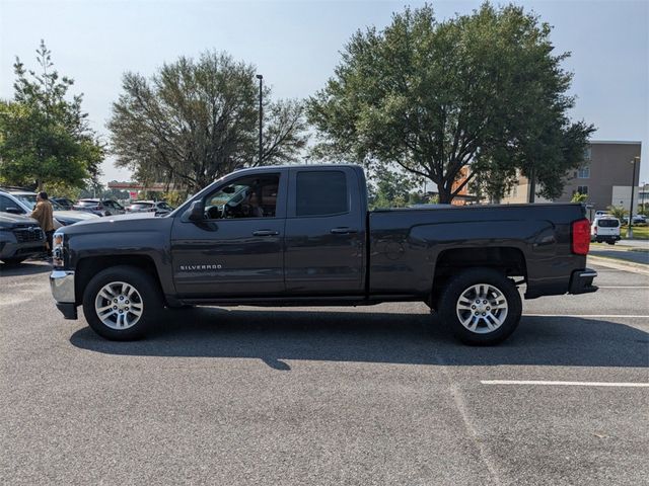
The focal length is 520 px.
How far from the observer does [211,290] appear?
6.01 metres

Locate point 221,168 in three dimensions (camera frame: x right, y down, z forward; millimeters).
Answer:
(-7628, -5524, 38750)

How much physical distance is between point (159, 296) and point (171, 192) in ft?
132

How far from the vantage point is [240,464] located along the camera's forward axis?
3232 millimetres

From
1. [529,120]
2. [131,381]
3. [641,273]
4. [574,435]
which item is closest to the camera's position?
[574,435]

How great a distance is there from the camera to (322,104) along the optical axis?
26.0 meters

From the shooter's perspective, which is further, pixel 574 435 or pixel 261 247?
pixel 261 247

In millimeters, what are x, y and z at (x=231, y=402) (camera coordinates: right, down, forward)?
(-749, 1289, 4219)

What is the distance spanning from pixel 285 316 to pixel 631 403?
441 cm

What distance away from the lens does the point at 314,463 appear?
3.25 m

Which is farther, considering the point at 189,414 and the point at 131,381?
the point at 131,381

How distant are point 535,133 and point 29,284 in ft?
60.7

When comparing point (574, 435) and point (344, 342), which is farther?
point (344, 342)

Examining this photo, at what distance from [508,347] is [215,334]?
344 cm

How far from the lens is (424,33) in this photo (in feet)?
71.3

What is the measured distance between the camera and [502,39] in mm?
21078

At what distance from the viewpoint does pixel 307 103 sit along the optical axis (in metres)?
26.8

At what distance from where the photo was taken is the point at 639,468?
321 centimetres

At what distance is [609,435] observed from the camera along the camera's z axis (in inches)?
144

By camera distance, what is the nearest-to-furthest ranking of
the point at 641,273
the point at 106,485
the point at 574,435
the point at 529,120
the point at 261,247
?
the point at 106,485
the point at 574,435
the point at 261,247
the point at 641,273
the point at 529,120

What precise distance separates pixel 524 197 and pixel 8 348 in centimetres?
7109

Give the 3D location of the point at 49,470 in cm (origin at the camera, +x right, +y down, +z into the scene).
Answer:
(-166, 137, 316)

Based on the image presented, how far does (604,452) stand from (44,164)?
1029 inches
